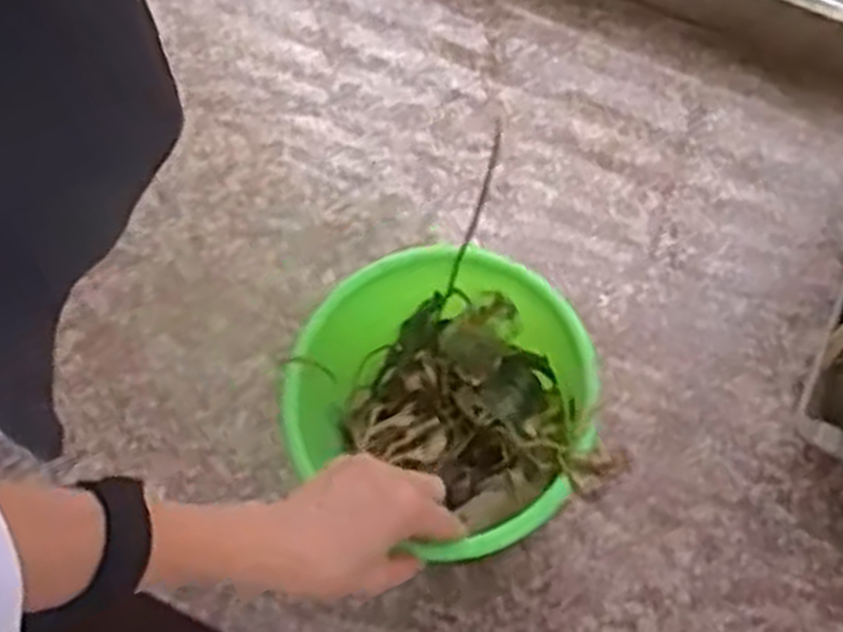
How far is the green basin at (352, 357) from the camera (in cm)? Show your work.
Opposite edges: (277, 402), (599, 402)
Physical span ≈ 22.4 cm
Span in the image = 599 − 277 = 322 px
Focal length ≈ 1020 px
Distance from the camera = focal length × physical span ÷ span in the image = 1020 × 22.4 ÷ 322 = 71.0 cm
